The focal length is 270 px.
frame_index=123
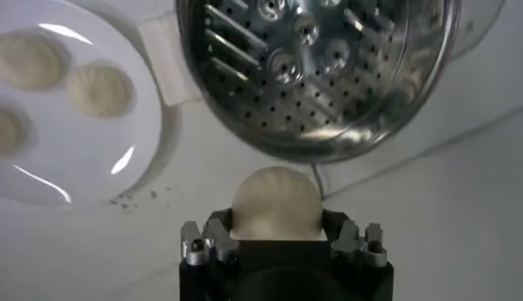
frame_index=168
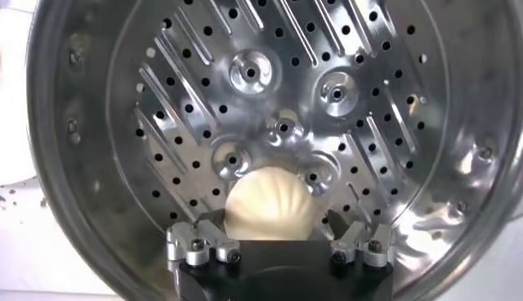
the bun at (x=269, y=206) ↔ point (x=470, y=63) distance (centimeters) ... 19.0
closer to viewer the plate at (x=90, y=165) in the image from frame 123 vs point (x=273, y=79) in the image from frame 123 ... point (x=273, y=79) in the image from frame 123
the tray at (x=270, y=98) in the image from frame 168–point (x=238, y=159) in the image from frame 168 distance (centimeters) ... 5.8
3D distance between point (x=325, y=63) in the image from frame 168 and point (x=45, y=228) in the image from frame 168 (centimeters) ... 44.6
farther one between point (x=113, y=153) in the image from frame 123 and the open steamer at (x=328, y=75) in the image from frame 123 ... point (x=113, y=153) in the image from frame 123
